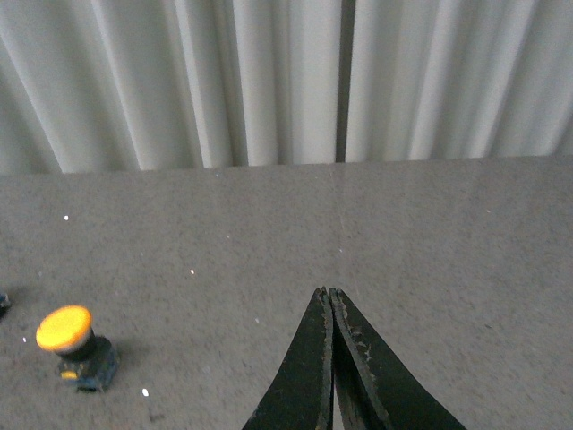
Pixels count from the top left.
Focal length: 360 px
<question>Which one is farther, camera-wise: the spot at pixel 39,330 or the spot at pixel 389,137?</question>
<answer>the spot at pixel 389,137</answer>
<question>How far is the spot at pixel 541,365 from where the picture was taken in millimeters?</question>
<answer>327 millimeters</answer>
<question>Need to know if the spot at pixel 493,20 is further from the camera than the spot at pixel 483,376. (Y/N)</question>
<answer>Y</answer>
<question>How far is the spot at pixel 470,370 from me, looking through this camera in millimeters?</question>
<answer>324 millimeters</answer>
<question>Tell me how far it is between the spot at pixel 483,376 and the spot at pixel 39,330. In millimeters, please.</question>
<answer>376 millimeters</answer>
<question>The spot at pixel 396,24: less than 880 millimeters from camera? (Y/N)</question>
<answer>Y</answer>
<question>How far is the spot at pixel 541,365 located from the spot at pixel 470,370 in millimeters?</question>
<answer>68 millimeters</answer>
